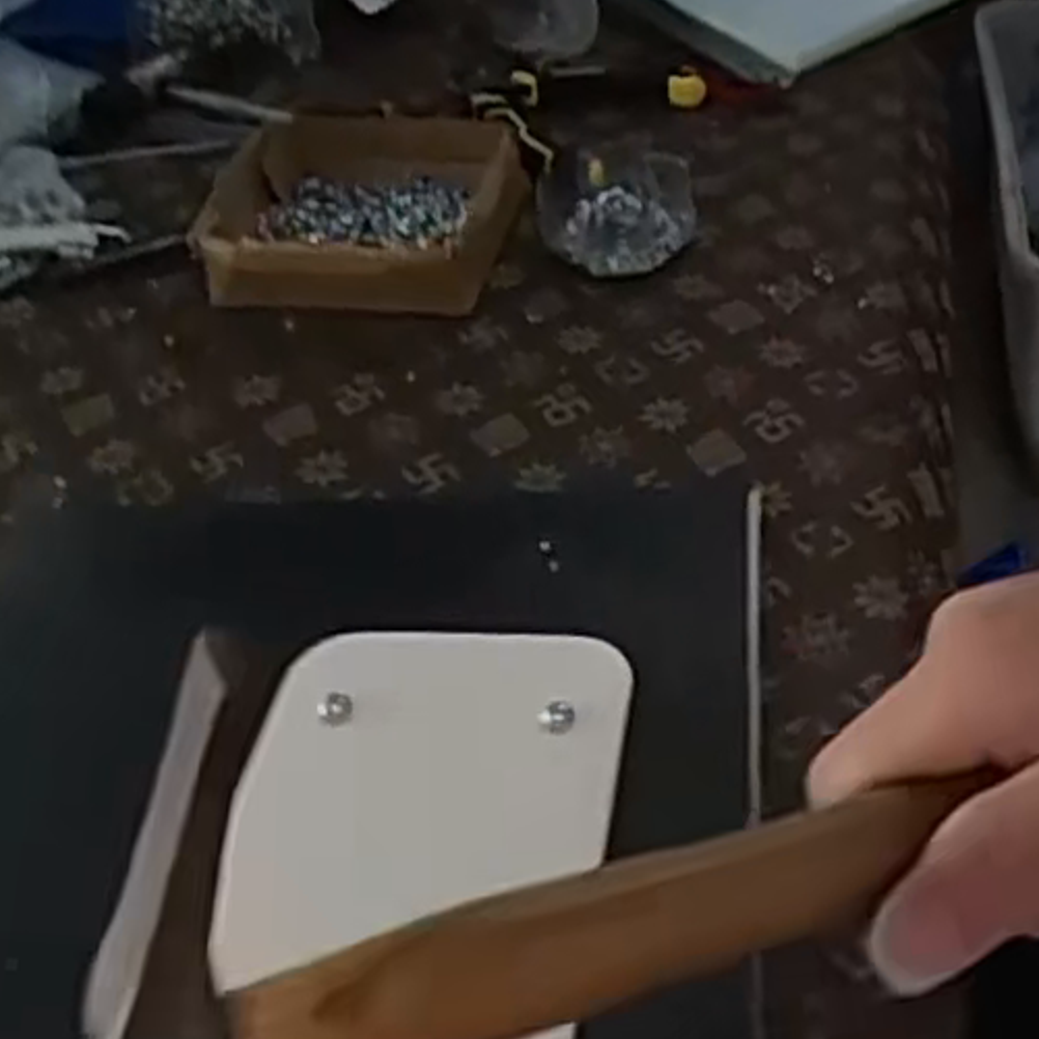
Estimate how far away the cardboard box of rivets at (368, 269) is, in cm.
71.6
